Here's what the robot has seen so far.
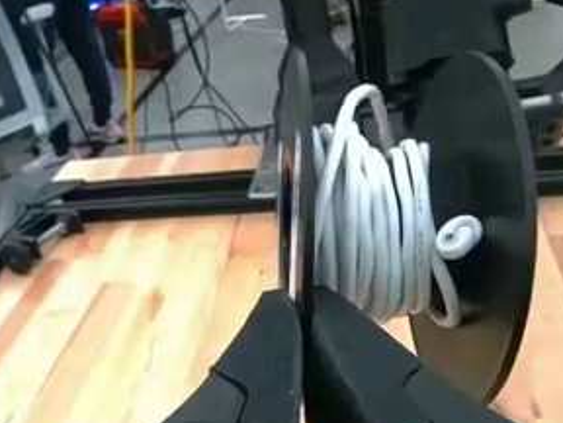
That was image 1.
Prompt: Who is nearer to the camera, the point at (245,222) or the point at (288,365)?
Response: The point at (288,365).

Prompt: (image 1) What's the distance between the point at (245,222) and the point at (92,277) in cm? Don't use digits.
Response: Eighteen centimetres.

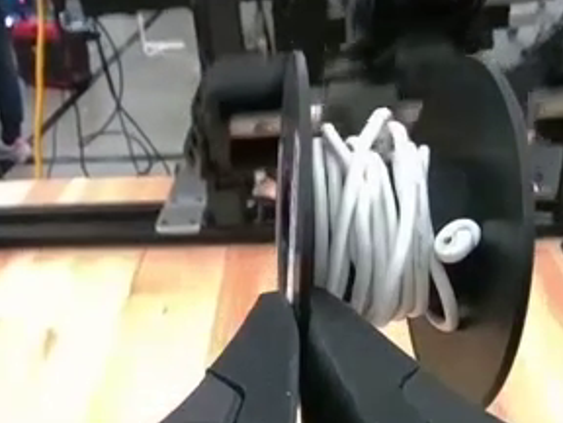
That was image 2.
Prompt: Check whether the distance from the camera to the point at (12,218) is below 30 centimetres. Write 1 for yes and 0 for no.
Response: 0

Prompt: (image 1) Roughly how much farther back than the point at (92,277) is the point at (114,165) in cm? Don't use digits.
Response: Twenty-three centimetres.

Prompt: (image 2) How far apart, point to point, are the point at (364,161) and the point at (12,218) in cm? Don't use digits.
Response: Seventy-two centimetres.

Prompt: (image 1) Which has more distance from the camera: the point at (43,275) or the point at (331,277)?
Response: The point at (43,275).

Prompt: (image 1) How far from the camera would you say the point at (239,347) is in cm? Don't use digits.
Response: Eight centimetres.

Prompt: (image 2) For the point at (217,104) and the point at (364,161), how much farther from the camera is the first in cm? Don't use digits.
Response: Fourteen centimetres.

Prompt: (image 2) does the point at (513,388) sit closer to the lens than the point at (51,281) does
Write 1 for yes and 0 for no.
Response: 1

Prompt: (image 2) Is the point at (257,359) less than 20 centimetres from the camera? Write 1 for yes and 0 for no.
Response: 1

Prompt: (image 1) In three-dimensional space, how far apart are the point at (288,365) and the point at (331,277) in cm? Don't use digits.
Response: Five centimetres.

